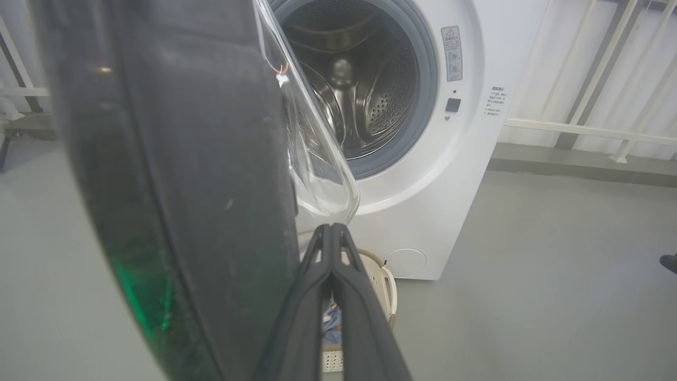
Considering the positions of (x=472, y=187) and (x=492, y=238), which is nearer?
(x=472, y=187)

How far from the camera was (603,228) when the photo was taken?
92.9cm

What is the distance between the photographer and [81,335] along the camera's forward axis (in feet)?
1.66

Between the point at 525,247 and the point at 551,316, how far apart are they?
0.830 ft

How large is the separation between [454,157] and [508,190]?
0.83 metres

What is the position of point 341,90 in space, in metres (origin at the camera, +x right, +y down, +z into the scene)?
(0.012, -0.246, 0.691)

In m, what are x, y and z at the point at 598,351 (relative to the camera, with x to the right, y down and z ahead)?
(0.577, 0.370, 0.538)

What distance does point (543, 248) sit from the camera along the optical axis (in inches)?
32.36

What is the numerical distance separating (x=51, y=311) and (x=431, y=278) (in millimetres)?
880

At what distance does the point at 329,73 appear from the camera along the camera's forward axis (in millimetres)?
673

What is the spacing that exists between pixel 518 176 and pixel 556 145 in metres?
0.37

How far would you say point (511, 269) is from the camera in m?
0.74

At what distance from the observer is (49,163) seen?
104.9cm

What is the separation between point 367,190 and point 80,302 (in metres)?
0.70

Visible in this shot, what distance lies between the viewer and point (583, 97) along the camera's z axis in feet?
3.93

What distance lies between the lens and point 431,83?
443mm

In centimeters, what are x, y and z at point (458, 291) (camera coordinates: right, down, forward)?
(31.1, 27.6, 66.6)

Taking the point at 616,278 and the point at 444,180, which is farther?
the point at 616,278

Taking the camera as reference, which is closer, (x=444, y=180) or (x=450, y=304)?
(x=444, y=180)

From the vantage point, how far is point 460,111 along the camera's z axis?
0.46 metres

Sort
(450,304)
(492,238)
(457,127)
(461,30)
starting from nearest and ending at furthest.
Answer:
(461,30) < (457,127) < (450,304) < (492,238)

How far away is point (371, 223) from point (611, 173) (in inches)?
57.88

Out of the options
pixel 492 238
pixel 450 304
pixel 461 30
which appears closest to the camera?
pixel 461 30
